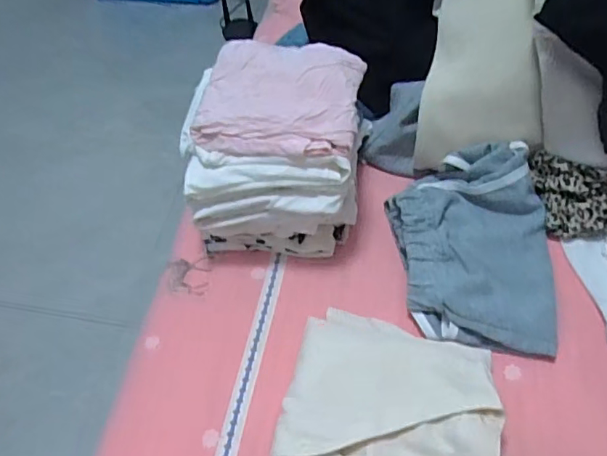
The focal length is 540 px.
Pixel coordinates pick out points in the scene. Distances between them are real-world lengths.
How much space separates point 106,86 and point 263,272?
1.609 meters

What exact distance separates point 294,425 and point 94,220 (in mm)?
1607

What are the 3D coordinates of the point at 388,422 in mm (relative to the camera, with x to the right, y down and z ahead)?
(84, 192, 530)

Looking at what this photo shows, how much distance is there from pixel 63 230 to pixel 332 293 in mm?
1445

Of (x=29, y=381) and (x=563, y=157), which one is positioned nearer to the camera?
(x=563, y=157)

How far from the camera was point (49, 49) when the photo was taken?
6.661ft

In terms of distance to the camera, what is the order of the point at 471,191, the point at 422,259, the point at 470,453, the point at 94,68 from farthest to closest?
the point at 94,68
the point at 471,191
the point at 422,259
the point at 470,453

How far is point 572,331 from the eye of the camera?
2.016ft

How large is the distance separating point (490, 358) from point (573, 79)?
0.329 m

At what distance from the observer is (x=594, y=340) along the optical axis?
23.90 inches

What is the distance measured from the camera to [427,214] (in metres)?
0.680

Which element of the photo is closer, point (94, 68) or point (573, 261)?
point (573, 261)

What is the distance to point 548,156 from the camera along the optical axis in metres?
0.678

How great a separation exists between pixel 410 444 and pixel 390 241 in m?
0.269

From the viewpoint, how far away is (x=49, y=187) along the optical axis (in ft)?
6.324

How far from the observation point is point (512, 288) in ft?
2.067

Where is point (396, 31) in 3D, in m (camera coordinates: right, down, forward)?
(0.136, -0.287, 0.784)

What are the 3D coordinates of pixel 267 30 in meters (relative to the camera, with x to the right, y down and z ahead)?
(-0.066, -0.364, 0.991)

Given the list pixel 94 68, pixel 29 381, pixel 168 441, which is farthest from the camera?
pixel 94 68

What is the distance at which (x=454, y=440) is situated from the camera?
0.512 m

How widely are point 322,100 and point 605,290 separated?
40.2 centimetres

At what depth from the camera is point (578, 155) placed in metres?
0.655

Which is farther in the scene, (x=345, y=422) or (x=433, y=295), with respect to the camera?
(x=433, y=295)
